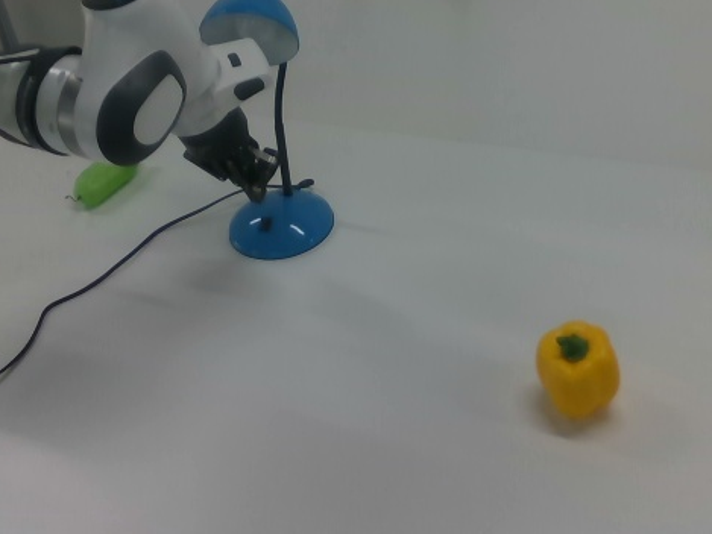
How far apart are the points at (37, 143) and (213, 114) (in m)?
0.175
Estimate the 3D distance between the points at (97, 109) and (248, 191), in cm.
31.5
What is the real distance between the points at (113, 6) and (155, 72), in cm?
6.8
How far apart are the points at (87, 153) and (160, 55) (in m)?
0.112
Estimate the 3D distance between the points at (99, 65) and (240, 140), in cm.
21.6
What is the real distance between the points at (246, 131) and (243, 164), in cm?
4.6
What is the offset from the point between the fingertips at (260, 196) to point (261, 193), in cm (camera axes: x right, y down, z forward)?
0.4, -0.4, -2.3
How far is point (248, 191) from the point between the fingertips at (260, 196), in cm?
2.7
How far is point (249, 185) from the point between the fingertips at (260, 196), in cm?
4.8
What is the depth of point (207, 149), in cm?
98.6
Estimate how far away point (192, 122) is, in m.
0.939
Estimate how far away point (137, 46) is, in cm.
83.6
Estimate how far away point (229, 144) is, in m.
0.992
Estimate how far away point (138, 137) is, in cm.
83.6
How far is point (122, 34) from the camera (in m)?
0.827
